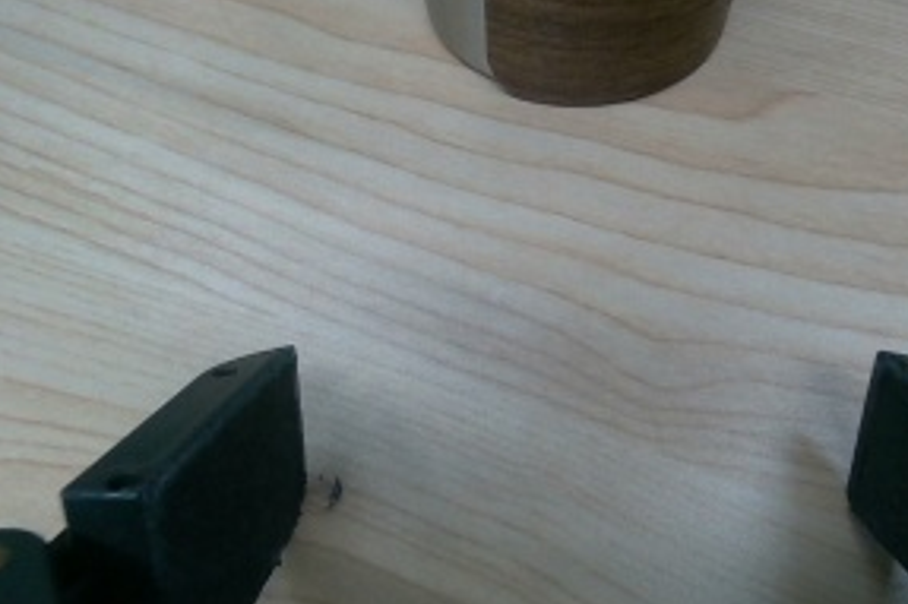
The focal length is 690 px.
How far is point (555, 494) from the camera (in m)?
0.103
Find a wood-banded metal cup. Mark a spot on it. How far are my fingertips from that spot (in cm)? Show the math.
Where the fingertips would meet: pixel (562, 397), depth ≈ 11.2 cm
Wood-banded metal cup: pixel (577, 39), depth ≈ 12.5 cm
Ahead = object depth − fingertip depth = 12.5 − 11.2 = 1.3 cm
Right of the fingertips ≈ 0.4 cm
Down from the fingertips ≈ -6.4 cm
Total distance = √(ahead² + right² + down²) = √(1.3² + 0.4² + (-6.4)²) = 6.5 cm
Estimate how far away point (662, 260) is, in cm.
12.2
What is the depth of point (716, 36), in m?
0.142
